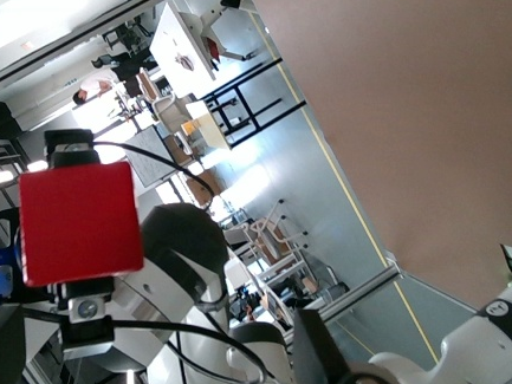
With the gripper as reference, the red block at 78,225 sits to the left.
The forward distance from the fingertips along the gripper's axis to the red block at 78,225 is 8 cm.
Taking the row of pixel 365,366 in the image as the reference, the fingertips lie above it.
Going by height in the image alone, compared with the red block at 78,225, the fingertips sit lower.
